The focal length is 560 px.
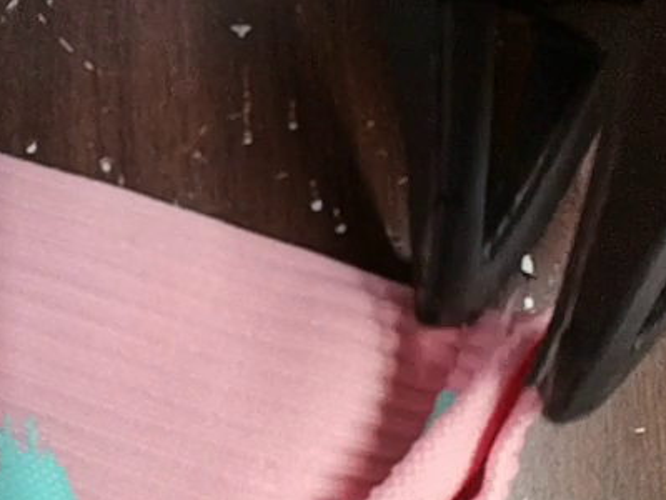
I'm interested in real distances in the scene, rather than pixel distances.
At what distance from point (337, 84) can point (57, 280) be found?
6.5cm

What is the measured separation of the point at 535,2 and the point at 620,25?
0.088ft

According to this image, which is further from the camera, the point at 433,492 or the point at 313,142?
the point at 313,142

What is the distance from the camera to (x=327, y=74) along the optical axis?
11.1cm

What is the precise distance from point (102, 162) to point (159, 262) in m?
0.023

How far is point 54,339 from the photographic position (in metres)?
0.086

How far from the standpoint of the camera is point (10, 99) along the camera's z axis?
9.6cm

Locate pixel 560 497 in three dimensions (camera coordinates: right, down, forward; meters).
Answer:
(0.050, 0.052, 0.106)

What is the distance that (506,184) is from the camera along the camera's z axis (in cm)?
9.8

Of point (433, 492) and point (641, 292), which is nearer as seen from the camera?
point (641, 292)

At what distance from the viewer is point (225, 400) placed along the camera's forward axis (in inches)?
3.53

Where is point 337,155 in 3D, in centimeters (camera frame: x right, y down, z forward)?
(0.1, -1.8, 10.8)

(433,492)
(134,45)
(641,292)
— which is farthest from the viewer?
(134,45)

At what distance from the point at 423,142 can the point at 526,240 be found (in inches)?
1.31

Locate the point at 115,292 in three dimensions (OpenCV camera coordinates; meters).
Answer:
(-0.037, 0.007, 0.090)

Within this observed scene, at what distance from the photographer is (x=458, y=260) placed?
0.090m

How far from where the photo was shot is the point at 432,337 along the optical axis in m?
0.100

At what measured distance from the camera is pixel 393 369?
0.096m

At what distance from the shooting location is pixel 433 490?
0.269ft

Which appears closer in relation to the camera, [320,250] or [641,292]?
[641,292]

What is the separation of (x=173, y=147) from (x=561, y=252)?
83 millimetres

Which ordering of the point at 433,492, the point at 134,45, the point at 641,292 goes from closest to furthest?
1. the point at 641,292
2. the point at 433,492
3. the point at 134,45
